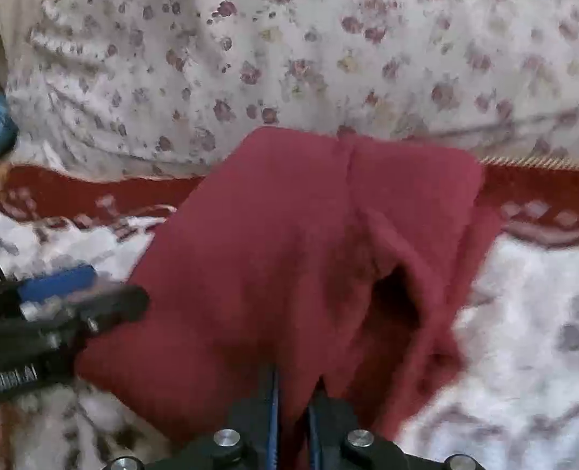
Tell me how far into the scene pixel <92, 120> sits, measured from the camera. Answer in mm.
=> About 502 millimeters.
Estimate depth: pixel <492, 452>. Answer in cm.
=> About 10.8 centimeters.
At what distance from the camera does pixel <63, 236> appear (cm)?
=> About 38.9 centimeters.
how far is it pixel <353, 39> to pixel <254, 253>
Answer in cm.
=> About 29.4 centimeters.
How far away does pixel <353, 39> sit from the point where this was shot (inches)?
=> About 12.7 inches.
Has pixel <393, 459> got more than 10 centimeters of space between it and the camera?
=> Nope.
